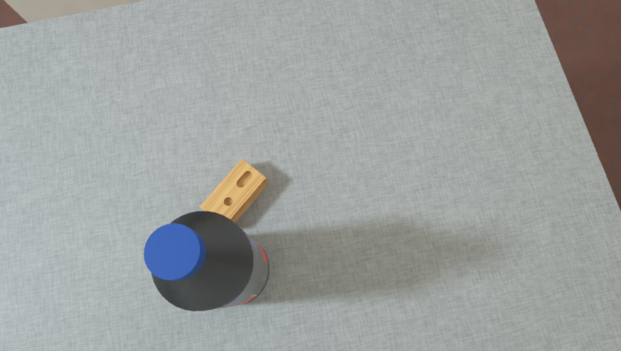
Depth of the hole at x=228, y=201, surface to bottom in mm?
5
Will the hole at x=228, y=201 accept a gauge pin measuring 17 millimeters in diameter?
Nope
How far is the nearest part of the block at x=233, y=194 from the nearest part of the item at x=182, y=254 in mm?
7
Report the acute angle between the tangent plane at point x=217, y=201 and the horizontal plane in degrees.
0
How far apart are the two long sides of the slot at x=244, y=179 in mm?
9
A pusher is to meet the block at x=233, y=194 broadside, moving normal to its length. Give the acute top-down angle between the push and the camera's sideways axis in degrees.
40
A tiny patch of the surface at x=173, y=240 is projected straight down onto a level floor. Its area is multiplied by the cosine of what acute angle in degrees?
0
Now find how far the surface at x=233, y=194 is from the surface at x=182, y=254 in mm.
193
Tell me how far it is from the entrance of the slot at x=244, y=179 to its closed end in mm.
6
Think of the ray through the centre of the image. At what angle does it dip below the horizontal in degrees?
75
